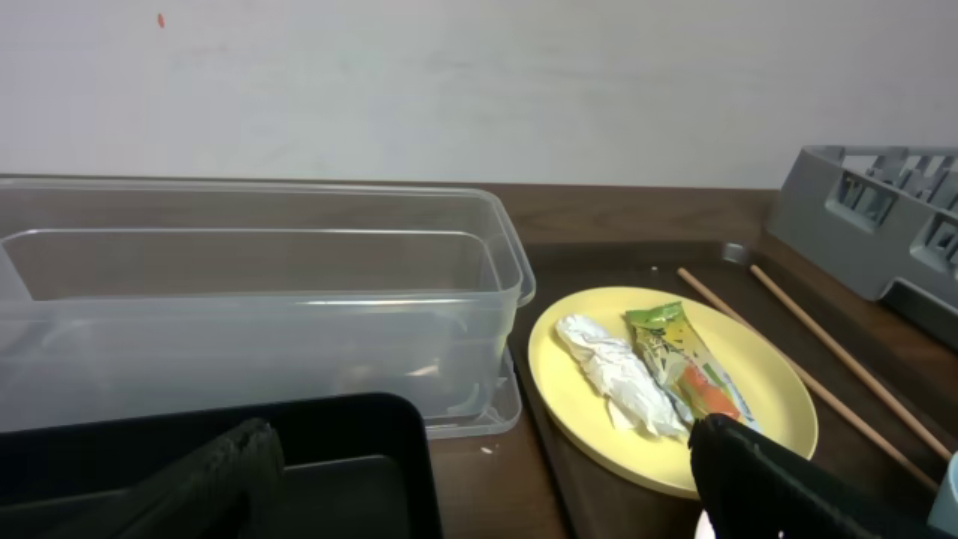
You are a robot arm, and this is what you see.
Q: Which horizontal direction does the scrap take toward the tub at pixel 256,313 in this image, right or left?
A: left
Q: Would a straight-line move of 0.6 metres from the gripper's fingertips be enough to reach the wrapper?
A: Yes
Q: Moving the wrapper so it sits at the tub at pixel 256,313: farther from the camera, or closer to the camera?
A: closer
